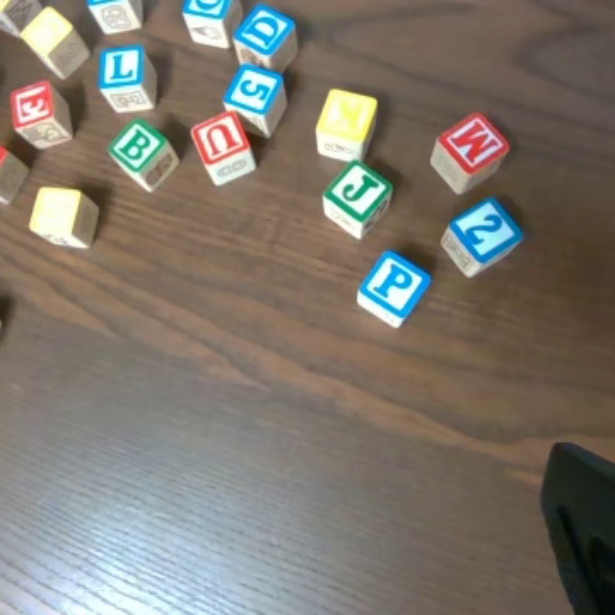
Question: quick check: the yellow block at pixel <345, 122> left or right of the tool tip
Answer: Right.

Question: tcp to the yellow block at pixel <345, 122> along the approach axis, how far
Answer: 27.8 cm.

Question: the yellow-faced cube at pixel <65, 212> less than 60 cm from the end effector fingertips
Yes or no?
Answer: Yes.

